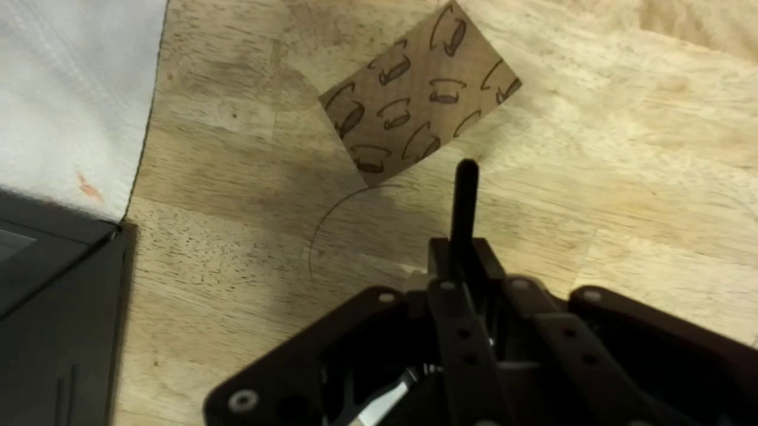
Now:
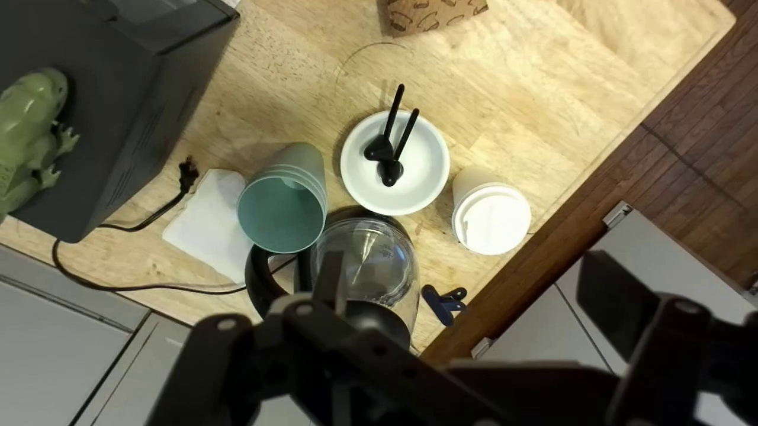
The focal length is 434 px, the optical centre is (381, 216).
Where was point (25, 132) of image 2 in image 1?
out of view
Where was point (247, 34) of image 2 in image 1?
[155, 244]
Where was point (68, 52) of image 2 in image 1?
out of view
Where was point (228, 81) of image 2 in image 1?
[154, 316]
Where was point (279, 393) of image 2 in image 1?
on the gripper
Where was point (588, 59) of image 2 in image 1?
[737, 96]
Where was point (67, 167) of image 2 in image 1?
out of view
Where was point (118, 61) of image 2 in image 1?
out of view
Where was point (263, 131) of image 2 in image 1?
[227, 369]
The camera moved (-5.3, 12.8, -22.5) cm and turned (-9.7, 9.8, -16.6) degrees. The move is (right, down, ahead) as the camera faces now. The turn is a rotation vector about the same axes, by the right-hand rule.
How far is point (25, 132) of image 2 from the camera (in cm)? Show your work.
In image 1: out of view, so can't triangulate
Estimated depth ≈ 29.9 cm
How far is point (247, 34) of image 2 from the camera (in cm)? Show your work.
In image 1: (155, 244)
Lens distortion: small
Without the rotation = (155, 244) rotated by (9.7, -9.8, 16.6) degrees = (59, 84)
Shift in x = 59 − 247 = -188 px
Pixels from centre = 59 − 381 = -322 px
Depth = (focal length × move right − pixels from centre × move ahead) ÷ shift = (434 × (-5.3) − (-322) × (-22.5)) ÷ (-188) = (-2300.2 − 7245) ÷ (-188) = -9545.2 ÷ (-188) = 50.8 cm
